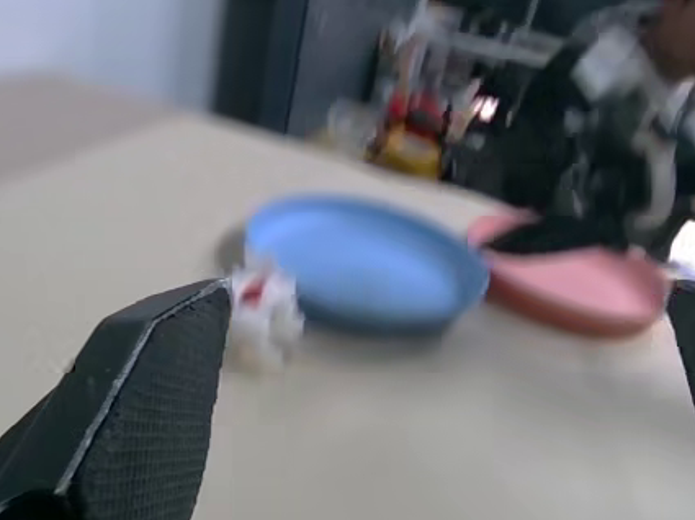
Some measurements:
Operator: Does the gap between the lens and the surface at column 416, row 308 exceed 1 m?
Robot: no
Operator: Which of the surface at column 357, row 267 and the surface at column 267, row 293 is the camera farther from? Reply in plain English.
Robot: The surface at column 357, row 267 is further away.
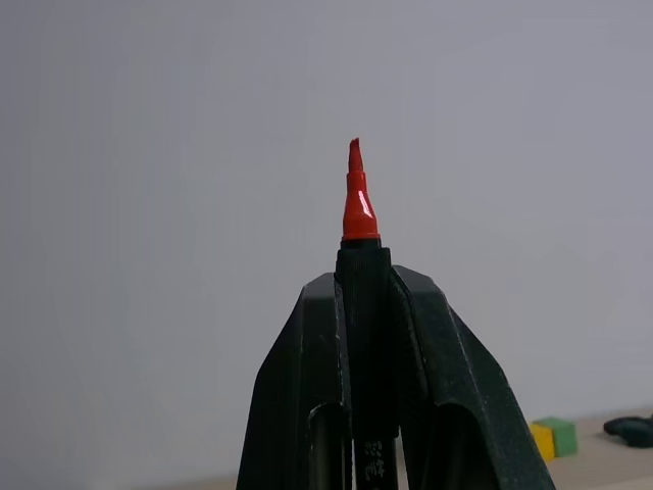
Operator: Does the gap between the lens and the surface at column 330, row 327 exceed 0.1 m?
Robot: no
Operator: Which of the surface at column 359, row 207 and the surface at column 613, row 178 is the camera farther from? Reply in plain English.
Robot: The surface at column 613, row 178 is further away.
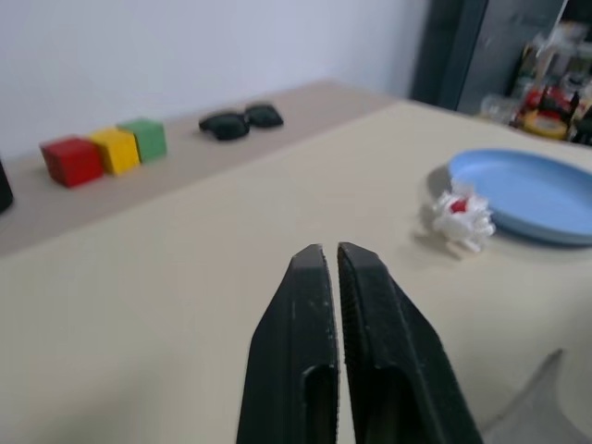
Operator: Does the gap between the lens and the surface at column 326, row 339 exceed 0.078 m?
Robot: no
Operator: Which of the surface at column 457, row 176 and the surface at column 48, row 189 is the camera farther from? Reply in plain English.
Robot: The surface at column 457, row 176 is further away.
